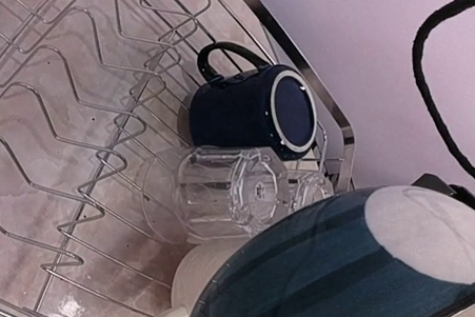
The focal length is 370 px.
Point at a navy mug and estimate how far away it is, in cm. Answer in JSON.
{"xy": [251, 112], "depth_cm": 29.0}
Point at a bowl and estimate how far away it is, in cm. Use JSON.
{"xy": [345, 295], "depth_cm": 6.5}
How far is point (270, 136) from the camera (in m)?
0.287
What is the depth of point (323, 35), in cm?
50.8
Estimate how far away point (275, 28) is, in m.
0.332
